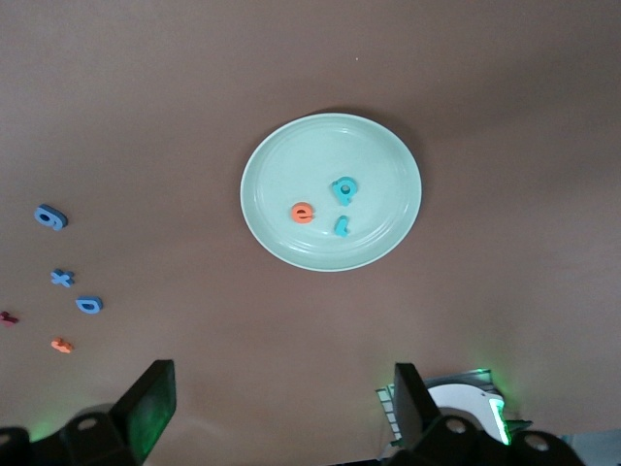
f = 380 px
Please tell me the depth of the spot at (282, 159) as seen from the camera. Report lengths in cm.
Somewhere near 40.9 centimetres.
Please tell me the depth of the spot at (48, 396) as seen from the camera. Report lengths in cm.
Somewhere near 70.4 centimetres.
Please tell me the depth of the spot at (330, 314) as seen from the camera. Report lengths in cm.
Somewhere near 55.6 centimetres.
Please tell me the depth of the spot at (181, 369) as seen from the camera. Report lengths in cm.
Somewhere near 64.4 centimetres.
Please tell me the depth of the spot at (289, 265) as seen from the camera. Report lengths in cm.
Somewhere near 50.4 centimetres.
